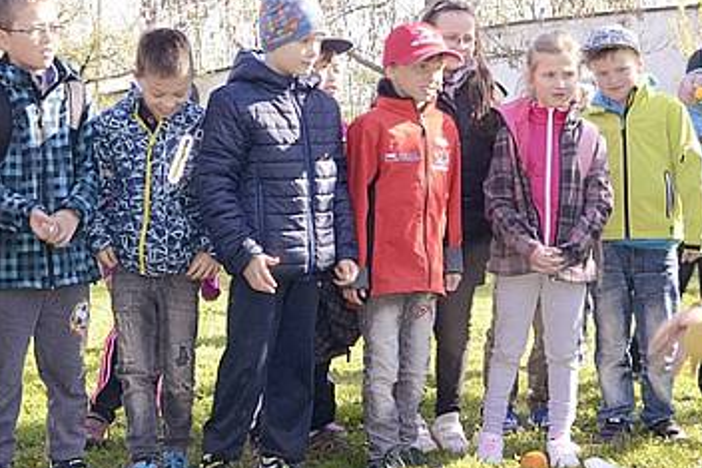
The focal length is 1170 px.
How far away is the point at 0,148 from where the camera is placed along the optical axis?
4.72 metres

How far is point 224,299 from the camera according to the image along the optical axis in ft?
35.2

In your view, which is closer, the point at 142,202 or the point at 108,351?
the point at 142,202

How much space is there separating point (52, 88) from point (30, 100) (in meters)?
0.11

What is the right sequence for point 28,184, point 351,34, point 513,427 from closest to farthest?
point 28,184 < point 513,427 < point 351,34

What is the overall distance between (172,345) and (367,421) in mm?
890

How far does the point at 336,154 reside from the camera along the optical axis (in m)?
4.87

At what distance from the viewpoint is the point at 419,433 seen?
5361mm

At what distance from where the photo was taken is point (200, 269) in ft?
15.8

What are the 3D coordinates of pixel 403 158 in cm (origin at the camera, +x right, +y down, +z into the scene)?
(22, -32, 494)

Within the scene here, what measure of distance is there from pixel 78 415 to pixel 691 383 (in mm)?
3540

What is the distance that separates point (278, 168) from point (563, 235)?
1.32 meters

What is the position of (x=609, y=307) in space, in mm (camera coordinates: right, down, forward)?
(1212, 346, 5426)

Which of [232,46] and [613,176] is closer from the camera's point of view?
[613,176]

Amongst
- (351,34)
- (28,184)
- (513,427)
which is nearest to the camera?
(28,184)

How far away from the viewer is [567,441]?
16.7 feet

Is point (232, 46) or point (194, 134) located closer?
point (194, 134)

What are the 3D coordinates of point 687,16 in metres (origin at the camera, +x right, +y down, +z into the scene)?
(6.67, -4.32, 22.97)

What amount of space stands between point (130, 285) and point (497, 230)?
157cm

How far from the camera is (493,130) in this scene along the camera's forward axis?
5470mm

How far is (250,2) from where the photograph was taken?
54.7 ft

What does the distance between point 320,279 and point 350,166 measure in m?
0.51

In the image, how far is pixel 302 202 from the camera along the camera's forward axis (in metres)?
4.71
